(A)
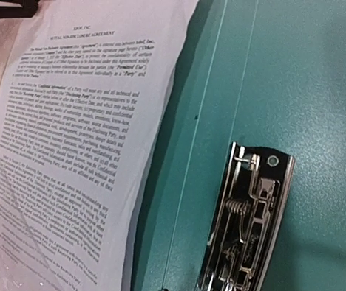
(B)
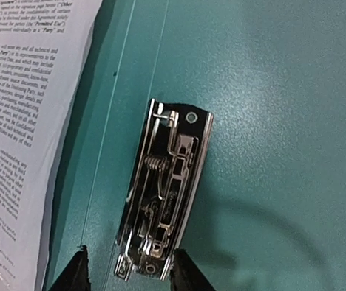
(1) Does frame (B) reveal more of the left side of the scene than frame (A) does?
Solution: No.
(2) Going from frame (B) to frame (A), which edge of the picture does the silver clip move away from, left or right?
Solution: Left.
